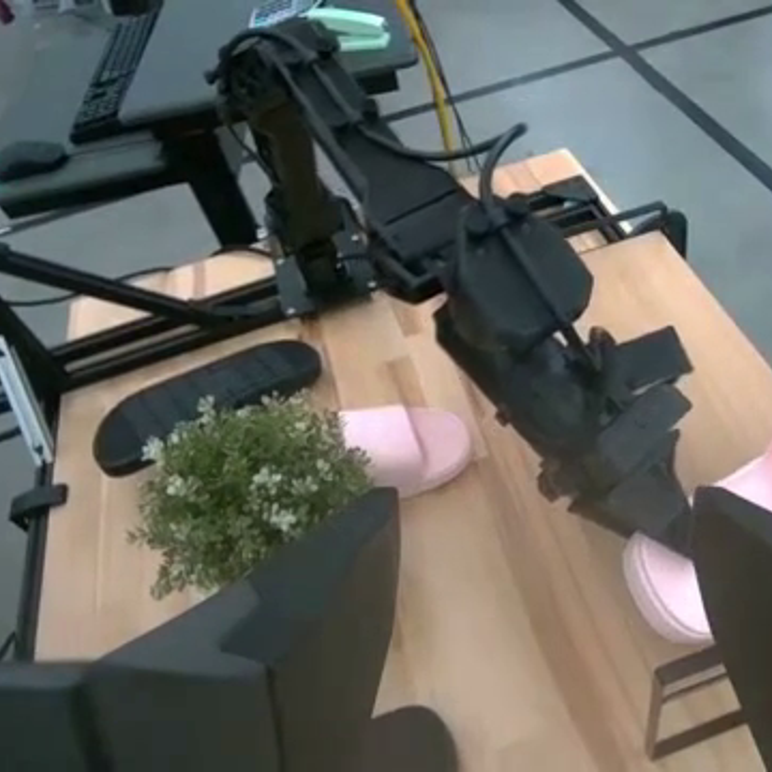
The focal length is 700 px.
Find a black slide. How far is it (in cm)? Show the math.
Location: (273, 367)
Edge pixels: (95, 452), (308, 347)
Apparent size = √((308 - 95)² + (452 - 347)²) = 237 px
True size ≈ 25.1 cm
Depth = focal length · true size / apparent size = 700 · 25.1 / 237 = 74.1 cm
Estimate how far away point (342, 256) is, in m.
0.903
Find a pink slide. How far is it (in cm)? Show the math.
Location: (412, 438)
Edge pixels: (406, 408), (406, 496)
Apparent size = 496 - 408 = 88 px
True size ≈ 9.2 cm
Depth = focal length · true size / apparent size = 700 · 9.2 / 88 = 73.2 cm
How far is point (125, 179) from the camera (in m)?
1.100
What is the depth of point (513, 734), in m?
0.551
